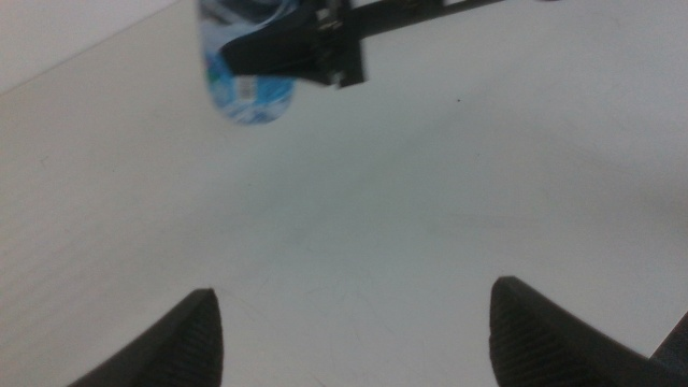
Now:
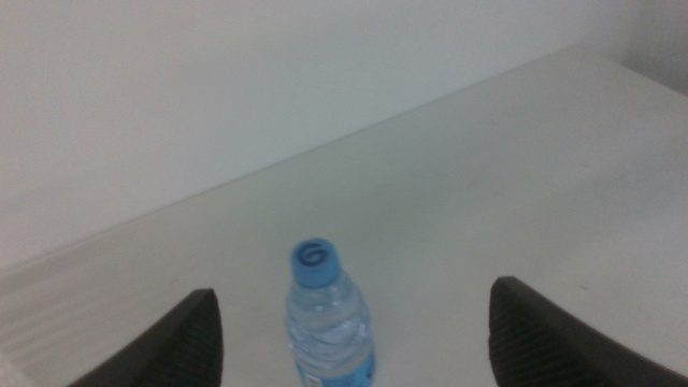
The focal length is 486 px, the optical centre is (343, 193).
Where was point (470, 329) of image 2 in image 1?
[355, 157]
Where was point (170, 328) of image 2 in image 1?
on the gripper
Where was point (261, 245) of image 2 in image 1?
[138, 112]
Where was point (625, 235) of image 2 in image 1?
[492, 53]
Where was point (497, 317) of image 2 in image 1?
on the gripper
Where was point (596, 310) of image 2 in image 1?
[466, 122]
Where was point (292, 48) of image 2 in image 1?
out of view
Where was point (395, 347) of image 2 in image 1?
[286, 185]
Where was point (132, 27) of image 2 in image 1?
out of view
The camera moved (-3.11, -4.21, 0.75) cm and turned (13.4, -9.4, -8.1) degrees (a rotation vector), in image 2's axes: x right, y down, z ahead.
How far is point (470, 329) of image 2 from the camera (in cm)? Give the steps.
Same point in image 1: (355, 157)
Lens distortion: small
Without the rotation = (355, 157) rotated by (-13.4, 9.4, 8.1) degrees = (433, 280)
Disparity in y = 280 − 329 = -49 px
Pixels from centre = 280 − 193 = 87 px
Depth = (focal length × move down − pixels from centre × move ahead) / disparity = (486 × (-4.21) − 87 × 0.75) / (-49) = (-2046.06 − 65.25) / (-49) = -2111.31 / (-49) = 43.1 cm
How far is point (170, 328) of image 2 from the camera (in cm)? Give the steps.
Same point in image 1: it moves with the camera, so can't triangulate
Depth by eye ≈ 9.4 cm
